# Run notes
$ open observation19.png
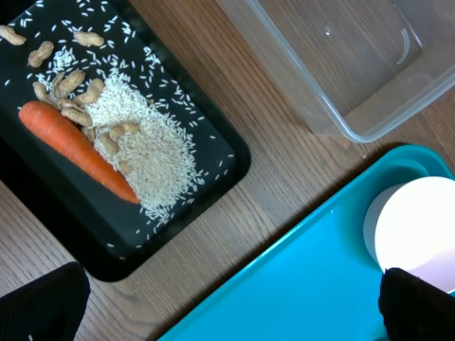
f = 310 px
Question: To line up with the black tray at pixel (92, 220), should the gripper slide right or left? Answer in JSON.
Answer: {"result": "left"}

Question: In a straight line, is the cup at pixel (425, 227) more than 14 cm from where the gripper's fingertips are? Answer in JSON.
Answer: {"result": true}

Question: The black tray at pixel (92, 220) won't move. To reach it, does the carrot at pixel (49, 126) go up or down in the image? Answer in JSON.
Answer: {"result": "down"}

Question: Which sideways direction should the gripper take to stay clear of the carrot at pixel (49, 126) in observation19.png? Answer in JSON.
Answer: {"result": "right"}

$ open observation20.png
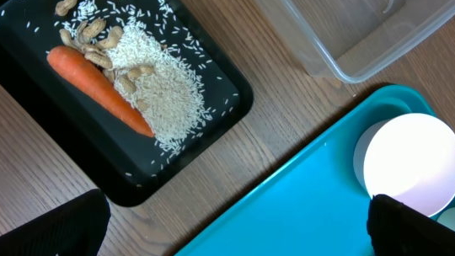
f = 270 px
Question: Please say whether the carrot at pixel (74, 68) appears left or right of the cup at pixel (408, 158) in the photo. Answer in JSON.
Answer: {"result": "left"}

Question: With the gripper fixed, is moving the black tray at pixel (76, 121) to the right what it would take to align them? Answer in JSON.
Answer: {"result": true}

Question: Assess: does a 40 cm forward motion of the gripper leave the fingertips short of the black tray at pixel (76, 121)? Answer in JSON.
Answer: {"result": false}

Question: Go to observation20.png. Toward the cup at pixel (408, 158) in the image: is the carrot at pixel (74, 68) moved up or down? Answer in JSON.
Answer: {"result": "down"}

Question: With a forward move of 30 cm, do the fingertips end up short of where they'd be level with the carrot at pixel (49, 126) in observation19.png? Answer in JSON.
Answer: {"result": false}

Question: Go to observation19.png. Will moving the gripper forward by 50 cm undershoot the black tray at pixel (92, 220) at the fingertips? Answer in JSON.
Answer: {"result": false}

